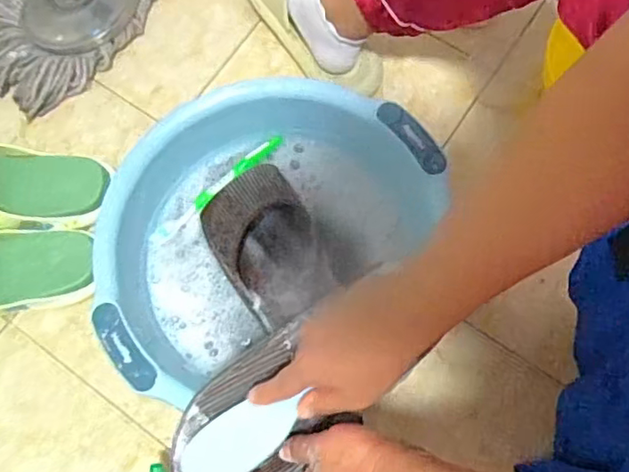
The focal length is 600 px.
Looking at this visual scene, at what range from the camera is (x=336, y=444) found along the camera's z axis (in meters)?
0.440

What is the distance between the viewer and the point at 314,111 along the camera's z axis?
0.660 m

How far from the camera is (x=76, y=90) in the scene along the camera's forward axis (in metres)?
0.797

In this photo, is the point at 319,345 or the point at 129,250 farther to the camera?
the point at 129,250

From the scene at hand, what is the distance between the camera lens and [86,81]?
799 millimetres

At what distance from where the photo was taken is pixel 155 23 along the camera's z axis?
81.6cm

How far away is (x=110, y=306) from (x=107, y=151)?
27.8 cm

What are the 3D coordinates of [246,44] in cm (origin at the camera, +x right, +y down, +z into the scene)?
(-9.3, -26.0, 81.0)

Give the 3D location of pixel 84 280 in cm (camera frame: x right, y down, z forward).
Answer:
(-27.2, 5.3, 70.5)

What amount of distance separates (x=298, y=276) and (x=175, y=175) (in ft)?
0.620

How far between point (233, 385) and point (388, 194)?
27.8cm

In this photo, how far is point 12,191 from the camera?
72.3 cm

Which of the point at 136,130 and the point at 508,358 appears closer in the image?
the point at 508,358

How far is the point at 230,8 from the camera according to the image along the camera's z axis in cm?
82.1

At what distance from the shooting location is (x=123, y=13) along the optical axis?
801 millimetres

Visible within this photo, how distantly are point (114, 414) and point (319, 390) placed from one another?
0.346 metres

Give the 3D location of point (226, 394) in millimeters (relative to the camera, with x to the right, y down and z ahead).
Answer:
(-76, 138, 516)

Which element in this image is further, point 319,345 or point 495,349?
point 495,349

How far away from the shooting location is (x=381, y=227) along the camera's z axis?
0.674 metres

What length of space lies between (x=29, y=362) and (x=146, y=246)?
20.0 cm

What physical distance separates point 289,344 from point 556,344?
12.20 inches

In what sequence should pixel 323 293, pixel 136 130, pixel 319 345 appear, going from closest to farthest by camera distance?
pixel 319 345 → pixel 323 293 → pixel 136 130

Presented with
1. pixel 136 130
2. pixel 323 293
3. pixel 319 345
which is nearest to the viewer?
pixel 319 345
